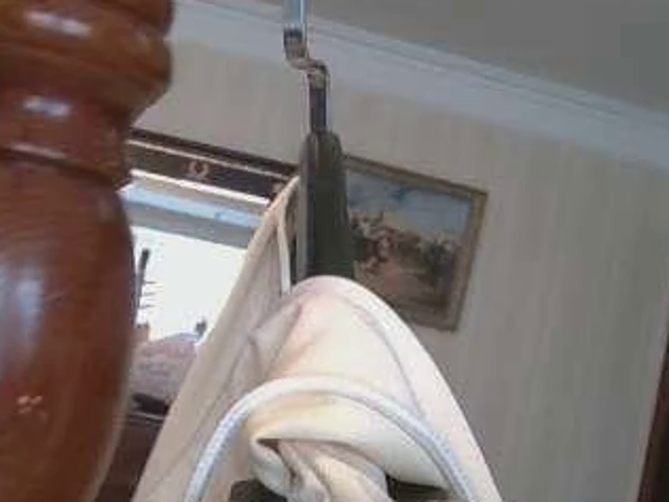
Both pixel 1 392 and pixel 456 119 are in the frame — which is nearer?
pixel 1 392

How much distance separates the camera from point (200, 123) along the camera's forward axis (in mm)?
3353

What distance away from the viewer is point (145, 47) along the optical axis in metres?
0.260

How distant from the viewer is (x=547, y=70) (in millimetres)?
3575

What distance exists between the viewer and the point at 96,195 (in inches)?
10.29

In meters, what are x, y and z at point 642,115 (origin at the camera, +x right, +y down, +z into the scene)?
(1.362, -0.596, 3.833)

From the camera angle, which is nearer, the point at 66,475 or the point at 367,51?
the point at 66,475

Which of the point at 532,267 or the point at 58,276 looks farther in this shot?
the point at 532,267

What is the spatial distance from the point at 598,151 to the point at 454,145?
2.199 feet

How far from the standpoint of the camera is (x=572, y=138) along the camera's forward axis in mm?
3745

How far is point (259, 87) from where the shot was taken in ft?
11.224

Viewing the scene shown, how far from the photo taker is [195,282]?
3.261 meters

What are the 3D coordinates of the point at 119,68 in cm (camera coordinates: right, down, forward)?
(-6.5, -5.5, 25.4)

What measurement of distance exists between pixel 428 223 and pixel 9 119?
334.0 cm

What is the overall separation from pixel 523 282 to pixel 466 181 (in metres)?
0.502

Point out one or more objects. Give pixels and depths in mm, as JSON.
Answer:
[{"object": "dark red-brown turned-wood coat stand", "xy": [60, 210], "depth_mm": 251}]

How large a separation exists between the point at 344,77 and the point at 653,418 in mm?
1999

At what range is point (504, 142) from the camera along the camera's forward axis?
3.666m
